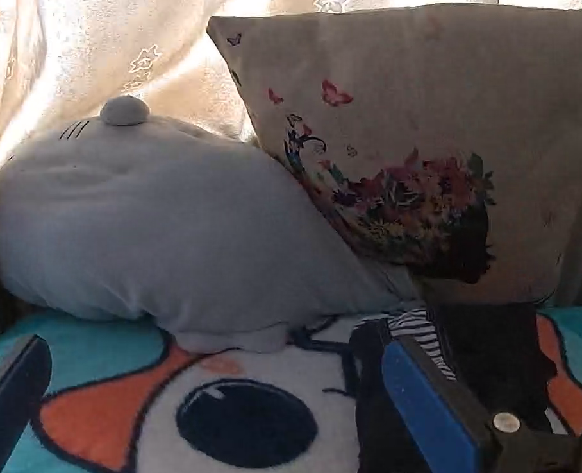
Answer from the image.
In camera coordinates, the spot at (278, 429) has a depth of 0.26 metres.
The estimated depth of the spot at (175, 271) from the camera is 0.32 metres.
The spot at (170, 241) and the spot at (303, 283) sit about 0.12 metres from each other.
The camera sees the spot at (546, 323) at a depth of 0.36 metres.
